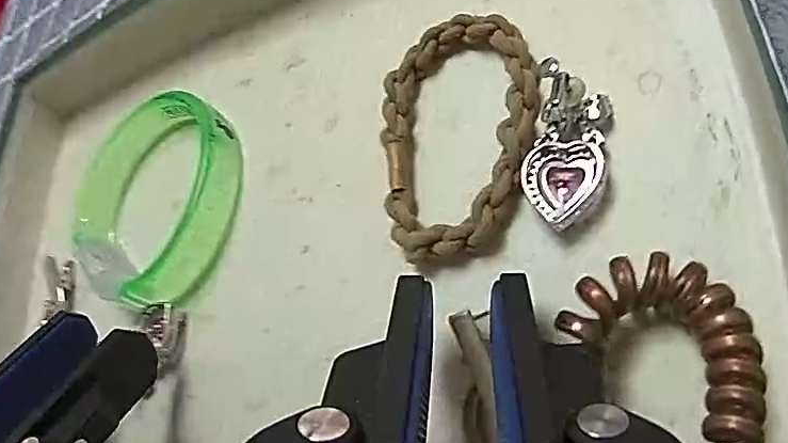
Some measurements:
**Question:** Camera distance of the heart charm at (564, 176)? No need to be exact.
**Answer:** Approximately 0.14 m

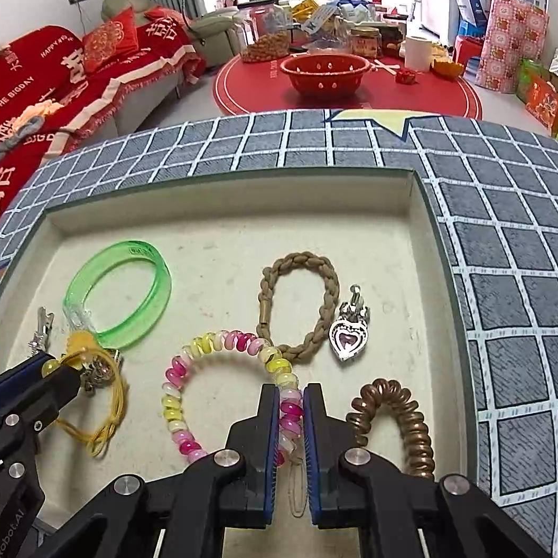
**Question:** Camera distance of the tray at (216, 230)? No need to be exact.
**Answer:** Approximately 0.20 m

